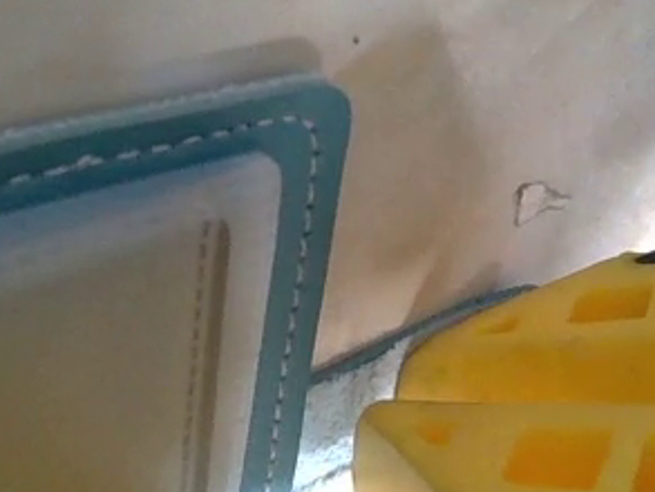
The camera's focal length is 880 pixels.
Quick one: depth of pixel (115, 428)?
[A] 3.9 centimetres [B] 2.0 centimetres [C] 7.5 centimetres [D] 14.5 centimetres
C
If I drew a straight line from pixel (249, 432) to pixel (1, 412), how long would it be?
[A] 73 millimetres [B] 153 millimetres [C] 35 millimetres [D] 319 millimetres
C
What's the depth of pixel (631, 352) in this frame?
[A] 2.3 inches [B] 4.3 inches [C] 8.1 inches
B
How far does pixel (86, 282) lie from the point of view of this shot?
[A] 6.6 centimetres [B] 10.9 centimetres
A
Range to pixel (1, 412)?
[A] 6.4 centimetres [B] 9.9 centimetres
A
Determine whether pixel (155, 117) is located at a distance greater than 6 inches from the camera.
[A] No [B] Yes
A
